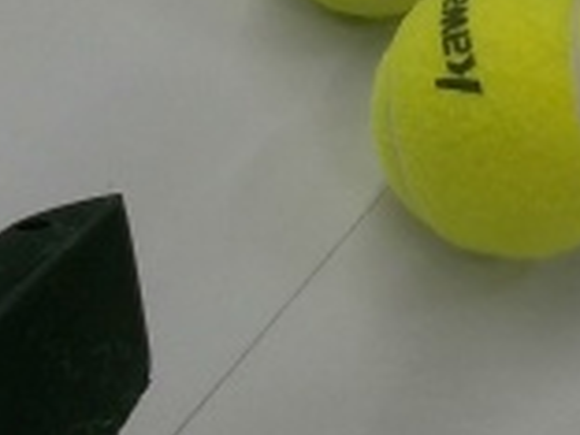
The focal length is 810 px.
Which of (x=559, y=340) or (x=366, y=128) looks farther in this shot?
(x=366, y=128)

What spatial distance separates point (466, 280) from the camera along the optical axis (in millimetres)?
196

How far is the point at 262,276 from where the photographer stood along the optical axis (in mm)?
196

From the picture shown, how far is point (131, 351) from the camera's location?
9.6 centimetres

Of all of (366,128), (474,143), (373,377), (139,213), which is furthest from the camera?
(366,128)

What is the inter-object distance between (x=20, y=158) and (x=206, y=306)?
0.064 meters

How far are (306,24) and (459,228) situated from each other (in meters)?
0.105

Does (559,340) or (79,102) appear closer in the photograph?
(559,340)

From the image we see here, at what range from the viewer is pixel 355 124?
22.9 centimetres

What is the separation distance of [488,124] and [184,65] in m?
0.110

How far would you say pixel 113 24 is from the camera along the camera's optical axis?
25.1 centimetres

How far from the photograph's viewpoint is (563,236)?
0.557ft

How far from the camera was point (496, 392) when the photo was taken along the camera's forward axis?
177 millimetres

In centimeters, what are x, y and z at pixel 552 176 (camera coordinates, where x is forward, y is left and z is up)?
(15.8, -5.3, 0.9)

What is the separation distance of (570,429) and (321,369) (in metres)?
0.058

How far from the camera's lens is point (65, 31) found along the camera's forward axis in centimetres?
24.8

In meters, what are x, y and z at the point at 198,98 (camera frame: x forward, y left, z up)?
(0.233, 0.023, 0.032)

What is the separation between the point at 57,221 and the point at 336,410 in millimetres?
98

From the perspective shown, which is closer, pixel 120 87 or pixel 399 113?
pixel 399 113

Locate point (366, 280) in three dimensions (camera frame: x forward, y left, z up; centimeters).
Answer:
(19.6, -1.9, -1.5)

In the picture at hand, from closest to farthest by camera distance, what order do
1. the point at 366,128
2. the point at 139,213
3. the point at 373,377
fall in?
1. the point at 373,377
2. the point at 139,213
3. the point at 366,128

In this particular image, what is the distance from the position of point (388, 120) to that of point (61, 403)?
110 millimetres

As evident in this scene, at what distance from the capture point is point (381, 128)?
18.1 centimetres
